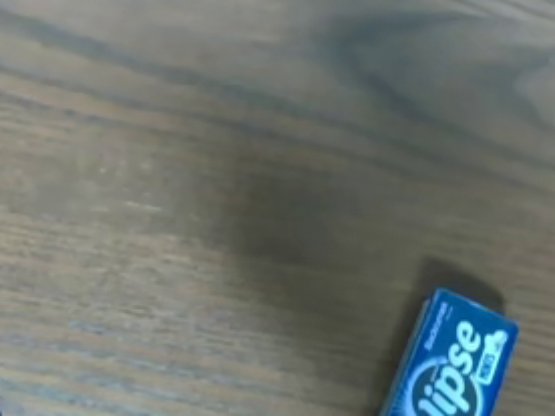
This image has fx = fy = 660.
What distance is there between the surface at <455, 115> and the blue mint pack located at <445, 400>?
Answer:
about 5.5 inches
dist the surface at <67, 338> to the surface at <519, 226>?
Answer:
about 8.2 inches
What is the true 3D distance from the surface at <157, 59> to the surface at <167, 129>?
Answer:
about 1.5 inches
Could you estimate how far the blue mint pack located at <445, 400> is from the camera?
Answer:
about 10.0 inches
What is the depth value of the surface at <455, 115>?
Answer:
about 12.6 inches
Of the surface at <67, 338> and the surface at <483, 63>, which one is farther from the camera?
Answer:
the surface at <483, 63>
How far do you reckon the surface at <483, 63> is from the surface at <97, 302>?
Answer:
about 8.7 inches
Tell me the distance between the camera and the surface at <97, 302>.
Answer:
about 10.9 inches
